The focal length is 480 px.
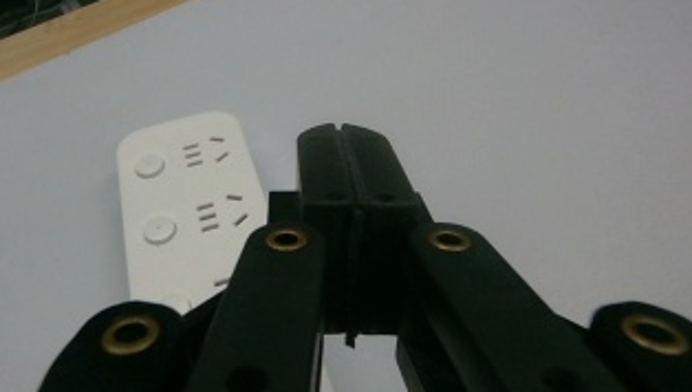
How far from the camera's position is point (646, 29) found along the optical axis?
36.9 centimetres

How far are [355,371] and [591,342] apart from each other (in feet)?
0.514

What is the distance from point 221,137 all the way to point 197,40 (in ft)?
0.510

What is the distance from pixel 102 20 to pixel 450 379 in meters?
0.456

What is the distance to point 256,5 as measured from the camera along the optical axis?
39.7 cm

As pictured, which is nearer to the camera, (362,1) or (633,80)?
(633,80)

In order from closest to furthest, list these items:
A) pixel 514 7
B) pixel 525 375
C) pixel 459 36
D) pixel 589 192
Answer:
pixel 525 375, pixel 589 192, pixel 459 36, pixel 514 7

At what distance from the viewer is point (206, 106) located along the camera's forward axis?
0.316m

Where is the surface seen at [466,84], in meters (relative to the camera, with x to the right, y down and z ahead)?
(0.081, -0.075, 0.330)

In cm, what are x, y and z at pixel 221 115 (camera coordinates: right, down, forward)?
(-6.9, -4.5, 26.0)

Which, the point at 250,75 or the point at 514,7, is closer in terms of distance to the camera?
the point at 250,75

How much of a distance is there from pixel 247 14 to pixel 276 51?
0.198 feet

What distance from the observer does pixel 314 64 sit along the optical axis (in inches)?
13.62

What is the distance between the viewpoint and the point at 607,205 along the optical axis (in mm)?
266

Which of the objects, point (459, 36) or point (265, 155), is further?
point (459, 36)

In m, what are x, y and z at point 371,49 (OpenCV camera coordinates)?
(0.018, -0.109, 0.357)

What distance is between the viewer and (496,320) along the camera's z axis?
6.2 centimetres

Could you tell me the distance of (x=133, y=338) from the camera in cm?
5.9

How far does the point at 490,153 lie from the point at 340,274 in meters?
0.225

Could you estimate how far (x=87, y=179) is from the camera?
0.895 ft

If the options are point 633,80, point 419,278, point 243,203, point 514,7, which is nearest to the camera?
point 419,278

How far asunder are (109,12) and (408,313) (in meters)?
0.454

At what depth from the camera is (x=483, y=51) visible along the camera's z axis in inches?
13.94
